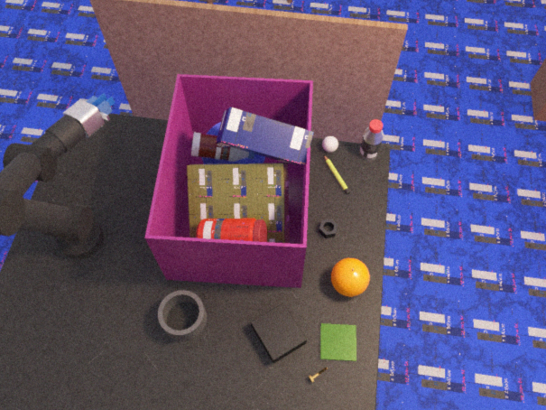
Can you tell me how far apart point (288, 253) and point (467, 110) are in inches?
60.32

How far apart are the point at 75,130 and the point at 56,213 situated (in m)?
0.241

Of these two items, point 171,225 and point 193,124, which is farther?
point 193,124

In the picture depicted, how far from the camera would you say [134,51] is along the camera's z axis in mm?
1623

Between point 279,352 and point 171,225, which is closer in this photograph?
point 279,352

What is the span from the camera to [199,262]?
1068 millimetres

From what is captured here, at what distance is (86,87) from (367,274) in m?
1.682

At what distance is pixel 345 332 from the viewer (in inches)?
43.71

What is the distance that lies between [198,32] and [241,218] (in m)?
0.667

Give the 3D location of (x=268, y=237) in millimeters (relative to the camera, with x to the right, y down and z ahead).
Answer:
(-10, 70, 1117)

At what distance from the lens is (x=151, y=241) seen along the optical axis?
992 millimetres

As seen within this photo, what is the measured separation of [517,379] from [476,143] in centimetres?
92.7

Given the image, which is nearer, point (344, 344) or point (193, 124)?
point (344, 344)

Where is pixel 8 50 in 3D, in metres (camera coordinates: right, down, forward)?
(-1.198, -0.701, 2.394)

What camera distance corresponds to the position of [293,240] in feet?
3.983

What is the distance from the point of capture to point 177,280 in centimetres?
117.2

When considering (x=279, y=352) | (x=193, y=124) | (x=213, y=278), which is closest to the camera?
(x=279, y=352)

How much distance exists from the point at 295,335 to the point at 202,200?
346 mm

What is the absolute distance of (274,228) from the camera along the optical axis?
1.112 meters

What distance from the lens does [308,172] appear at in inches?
41.22

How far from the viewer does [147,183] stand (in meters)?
1.292

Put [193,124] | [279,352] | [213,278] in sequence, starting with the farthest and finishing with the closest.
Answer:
[193,124]
[213,278]
[279,352]

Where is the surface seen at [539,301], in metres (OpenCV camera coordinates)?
(0.921, 0.333, 1.823)
